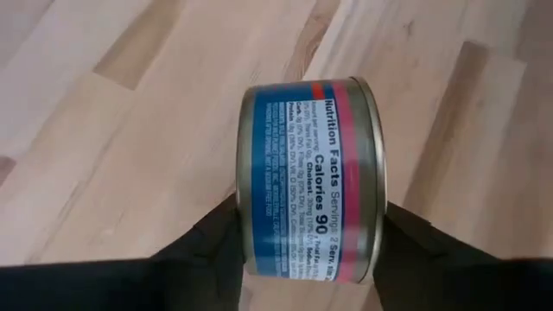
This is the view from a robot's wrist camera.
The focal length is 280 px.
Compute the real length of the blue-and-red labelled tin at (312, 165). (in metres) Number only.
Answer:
0.067
